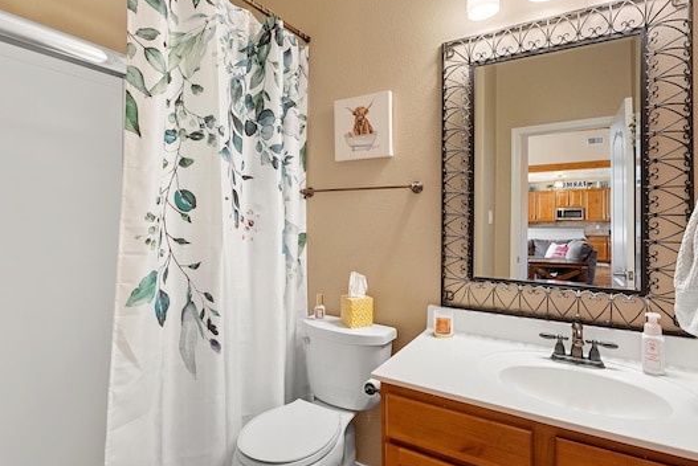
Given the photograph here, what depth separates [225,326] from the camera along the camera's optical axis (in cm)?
144

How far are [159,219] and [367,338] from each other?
92cm

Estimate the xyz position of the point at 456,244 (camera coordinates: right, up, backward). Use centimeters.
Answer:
(44, -4, -156)

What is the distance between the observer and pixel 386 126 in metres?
1.68

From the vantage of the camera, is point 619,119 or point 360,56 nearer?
point 619,119

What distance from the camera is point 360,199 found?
1790 millimetres

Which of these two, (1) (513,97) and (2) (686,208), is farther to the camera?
(1) (513,97)

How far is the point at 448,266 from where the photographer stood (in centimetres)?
157

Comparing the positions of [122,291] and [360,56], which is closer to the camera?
[122,291]

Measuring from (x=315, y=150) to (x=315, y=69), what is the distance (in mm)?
421

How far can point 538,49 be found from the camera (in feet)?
4.54

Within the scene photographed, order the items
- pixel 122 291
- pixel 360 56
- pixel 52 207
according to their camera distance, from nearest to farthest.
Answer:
pixel 122 291, pixel 52 207, pixel 360 56

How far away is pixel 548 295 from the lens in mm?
1398

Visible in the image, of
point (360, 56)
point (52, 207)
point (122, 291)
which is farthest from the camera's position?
point (360, 56)

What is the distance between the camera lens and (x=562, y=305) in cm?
138

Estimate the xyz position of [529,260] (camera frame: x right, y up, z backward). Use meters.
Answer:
(0.68, -0.10, -1.44)

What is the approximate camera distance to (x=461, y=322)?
5.03 ft

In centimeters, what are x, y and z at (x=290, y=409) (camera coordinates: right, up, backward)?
(-24, -72, -155)

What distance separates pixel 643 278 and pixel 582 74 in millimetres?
733

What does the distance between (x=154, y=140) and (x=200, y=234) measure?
37 centimetres

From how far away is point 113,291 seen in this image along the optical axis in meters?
1.52

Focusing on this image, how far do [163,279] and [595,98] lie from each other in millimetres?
1638

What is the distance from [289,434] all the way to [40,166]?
1.33 metres
